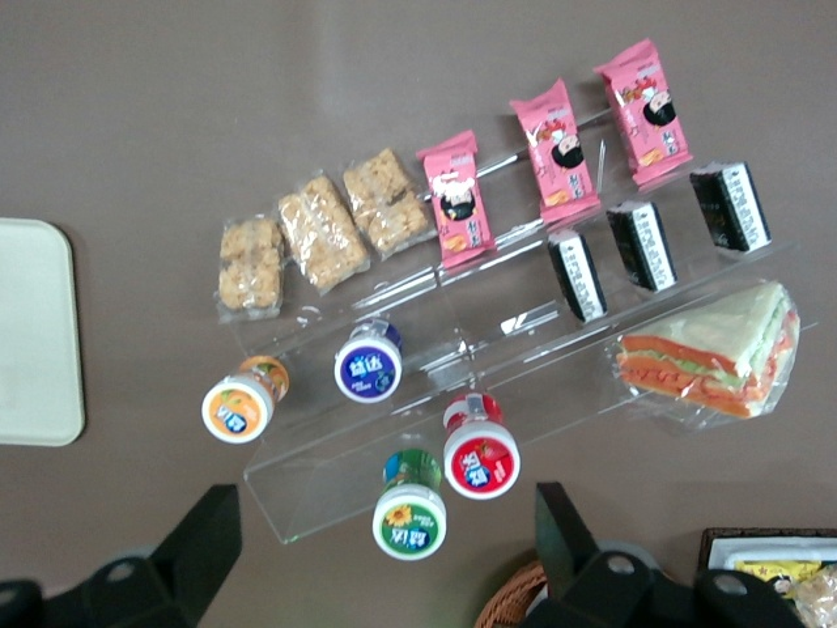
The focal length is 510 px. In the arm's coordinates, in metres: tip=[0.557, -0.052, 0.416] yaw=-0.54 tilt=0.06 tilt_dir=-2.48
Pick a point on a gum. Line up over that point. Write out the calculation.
Gum: at (411, 505)
Where the gripper would land: (425, 293)
Offset right in the picture ≈ -0.007 m
Offset up in the picture ≈ -0.124 m
Picture right, in the arm's axes = (cos(yaw), sin(yaw)) = (cos(-0.54), sin(-0.54)) = (0.858, -0.514)
Picture up, in the arm's axes = (-sin(yaw), cos(yaw)) = (0.514, 0.858)
Move = offset right × picture right + offset up × picture up = -0.007 × (0.858, -0.514) + (-0.124) × (0.514, 0.858) = (-0.070, -0.103) m
Goal = tip + move = (0.557, -0.052) + (-0.070, -0.103) = (0.487, -0.155) m
Distance to move = √((-0.070)² + (-0.103)²) = 0.125 m
Lined up already (within 0.02 m)? 0.125 ≥ 0.02, so no
